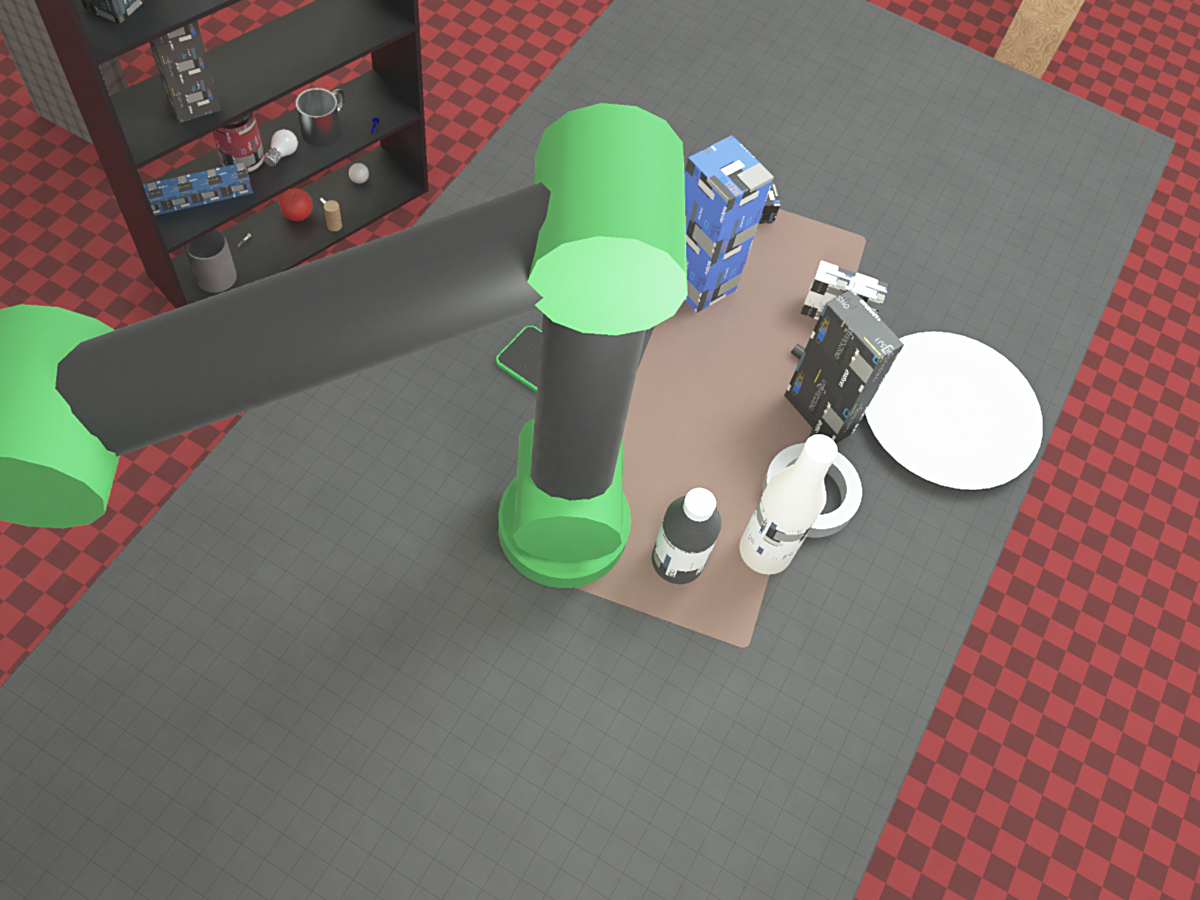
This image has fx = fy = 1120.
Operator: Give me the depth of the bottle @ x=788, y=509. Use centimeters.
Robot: It's 111 cm away.
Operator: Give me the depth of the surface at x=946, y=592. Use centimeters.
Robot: It's 125 cm away.
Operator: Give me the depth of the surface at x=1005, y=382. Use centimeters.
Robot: It's 138 cm away.
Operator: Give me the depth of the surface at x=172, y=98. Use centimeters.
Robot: It's 188 cm away.
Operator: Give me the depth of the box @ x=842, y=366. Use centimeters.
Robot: It's 122 cm away.
